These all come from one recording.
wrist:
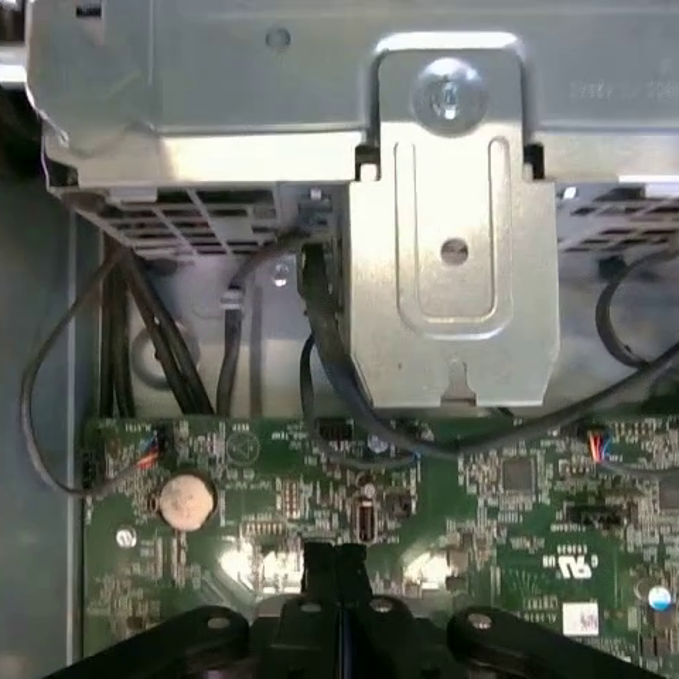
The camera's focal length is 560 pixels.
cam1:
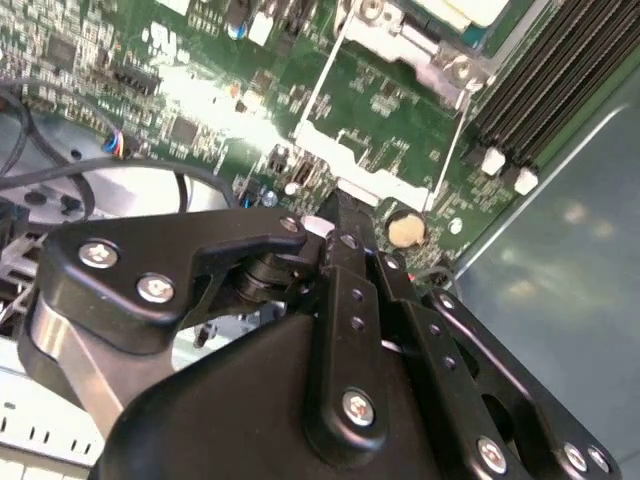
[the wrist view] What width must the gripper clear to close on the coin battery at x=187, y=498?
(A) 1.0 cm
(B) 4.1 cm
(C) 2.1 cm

C

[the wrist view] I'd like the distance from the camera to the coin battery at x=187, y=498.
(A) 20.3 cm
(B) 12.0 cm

A

